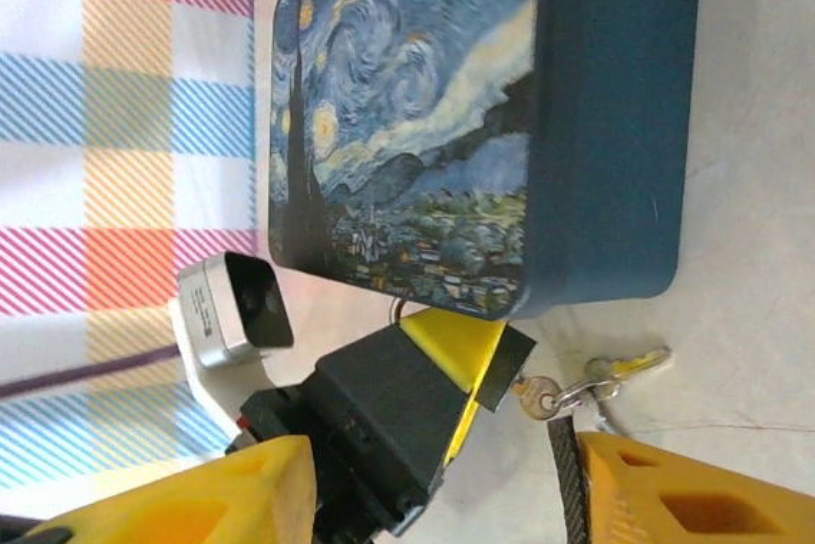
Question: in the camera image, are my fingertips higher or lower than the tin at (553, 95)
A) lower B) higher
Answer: A

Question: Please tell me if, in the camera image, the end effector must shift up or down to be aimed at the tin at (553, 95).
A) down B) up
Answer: B

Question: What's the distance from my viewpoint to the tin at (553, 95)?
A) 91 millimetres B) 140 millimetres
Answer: B

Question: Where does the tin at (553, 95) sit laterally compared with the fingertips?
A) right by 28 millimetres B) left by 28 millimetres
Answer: A

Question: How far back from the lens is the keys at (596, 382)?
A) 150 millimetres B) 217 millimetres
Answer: B

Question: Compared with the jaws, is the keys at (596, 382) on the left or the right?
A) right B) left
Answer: A

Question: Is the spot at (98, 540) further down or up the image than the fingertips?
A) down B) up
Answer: A

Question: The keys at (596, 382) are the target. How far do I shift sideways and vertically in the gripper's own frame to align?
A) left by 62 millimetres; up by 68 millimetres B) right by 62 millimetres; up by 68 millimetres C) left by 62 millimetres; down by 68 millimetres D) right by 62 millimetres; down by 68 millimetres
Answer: D

